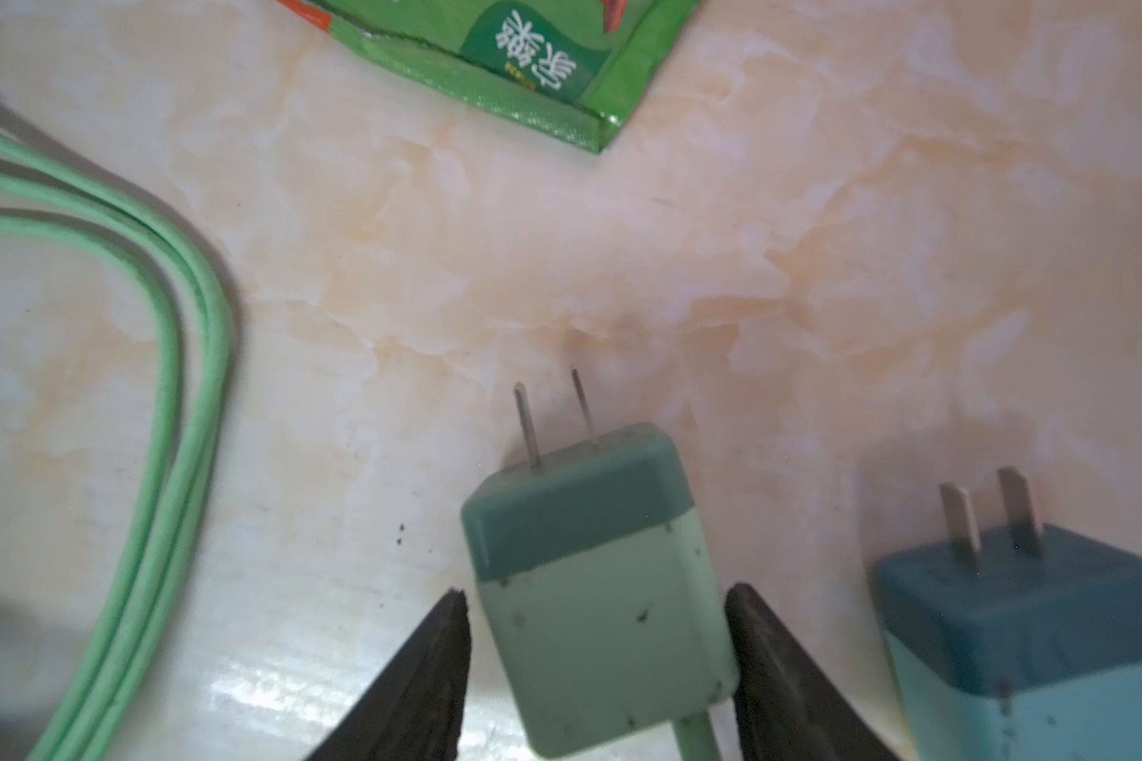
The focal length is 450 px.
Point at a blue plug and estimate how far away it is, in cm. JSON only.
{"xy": [1032, 655], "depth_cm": 7.9}
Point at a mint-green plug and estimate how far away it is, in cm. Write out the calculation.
Location: (599, 601)
Edges: (487, 619), (708, 555)
Apparent size = √((708 − 487)² + (619 − 555)²) = 230 px
Physical size ≈ 4.0 cm
Depth = focal length × physical size / apparent size = 450 × 4.0 / 230 = 7.8 cm
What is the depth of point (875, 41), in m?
0.109
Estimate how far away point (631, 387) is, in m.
0.106
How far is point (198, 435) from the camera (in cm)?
10.2
